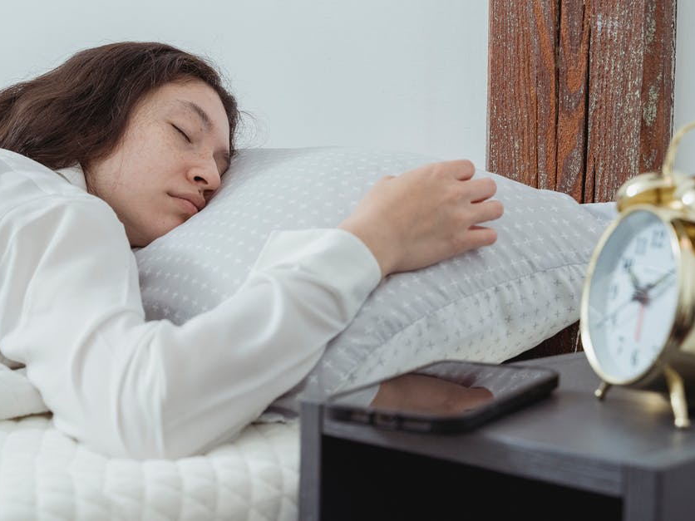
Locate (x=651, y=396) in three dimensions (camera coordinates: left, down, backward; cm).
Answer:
(-24, 11, -69)

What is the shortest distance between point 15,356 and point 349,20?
915mm

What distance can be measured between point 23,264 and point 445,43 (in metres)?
0.82

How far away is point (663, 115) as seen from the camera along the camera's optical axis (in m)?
1.18

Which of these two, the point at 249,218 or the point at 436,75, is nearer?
the point at 249,218

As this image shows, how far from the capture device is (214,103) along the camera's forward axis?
1351mm

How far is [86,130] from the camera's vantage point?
129 centimetres

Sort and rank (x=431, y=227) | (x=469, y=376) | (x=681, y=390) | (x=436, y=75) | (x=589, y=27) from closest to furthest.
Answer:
(x=681, y=390) < (x=469, y=376) < (x=431, y=227) < (x=589, y=27) < (x=436, y=75)

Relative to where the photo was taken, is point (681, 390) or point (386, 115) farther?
point (386, 115)

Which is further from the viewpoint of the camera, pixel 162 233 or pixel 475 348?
pixel 162 233

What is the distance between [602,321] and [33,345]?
532 millimetres

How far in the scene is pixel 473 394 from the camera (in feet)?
2.23

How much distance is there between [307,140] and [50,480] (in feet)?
3.40

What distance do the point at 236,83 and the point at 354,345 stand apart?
3.22ft

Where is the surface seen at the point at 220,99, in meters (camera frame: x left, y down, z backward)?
(0.21, -0.27, -1.43)

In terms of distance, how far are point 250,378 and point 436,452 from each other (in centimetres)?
26

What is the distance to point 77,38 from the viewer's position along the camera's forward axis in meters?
2.01

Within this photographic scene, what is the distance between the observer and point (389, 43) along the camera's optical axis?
1494 millimetres

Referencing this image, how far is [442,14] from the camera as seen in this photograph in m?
1.43

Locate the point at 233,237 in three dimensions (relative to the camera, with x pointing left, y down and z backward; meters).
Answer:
(0.14, -0.03, -1.03)

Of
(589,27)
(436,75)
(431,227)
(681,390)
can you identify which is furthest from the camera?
(436,75)

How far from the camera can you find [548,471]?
1.80ft

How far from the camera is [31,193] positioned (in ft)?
3.25
